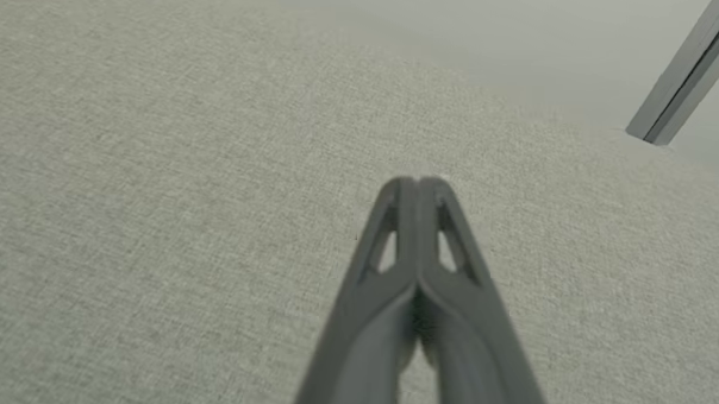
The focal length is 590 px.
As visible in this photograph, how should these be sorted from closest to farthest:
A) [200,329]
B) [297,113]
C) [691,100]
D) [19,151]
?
[200,329] < [19,151] < [297,113] < [691,100]

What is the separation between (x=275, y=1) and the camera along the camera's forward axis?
0.473m

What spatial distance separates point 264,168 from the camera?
0.284 m

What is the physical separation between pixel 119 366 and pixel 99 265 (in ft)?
0.142

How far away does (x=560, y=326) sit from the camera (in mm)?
254

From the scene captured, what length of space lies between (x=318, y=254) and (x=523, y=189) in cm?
13.5

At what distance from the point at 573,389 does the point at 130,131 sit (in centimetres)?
22.5

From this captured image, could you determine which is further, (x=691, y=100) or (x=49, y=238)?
(x=691, y=100)

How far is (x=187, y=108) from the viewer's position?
305 mm

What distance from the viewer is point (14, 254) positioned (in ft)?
0.721

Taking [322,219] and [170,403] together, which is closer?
[170,403]

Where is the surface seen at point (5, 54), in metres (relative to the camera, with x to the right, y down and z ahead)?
(-0.174, -0.074, 0.303)

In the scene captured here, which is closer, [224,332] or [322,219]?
[224,332]

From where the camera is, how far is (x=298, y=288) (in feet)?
0.779

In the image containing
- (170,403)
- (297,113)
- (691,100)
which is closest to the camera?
(170,403)

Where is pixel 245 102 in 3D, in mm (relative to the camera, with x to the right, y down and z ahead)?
(-61, -54, 321)

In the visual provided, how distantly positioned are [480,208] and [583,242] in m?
0.059

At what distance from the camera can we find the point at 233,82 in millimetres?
336

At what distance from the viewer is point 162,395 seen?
19.5 cm

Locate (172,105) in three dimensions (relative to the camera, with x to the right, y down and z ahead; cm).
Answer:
(-9.4, -4.9, 30.5)

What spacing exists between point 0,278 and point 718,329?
1.015ft

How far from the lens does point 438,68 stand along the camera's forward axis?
1.452ft

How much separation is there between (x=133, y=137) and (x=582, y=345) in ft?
0.729
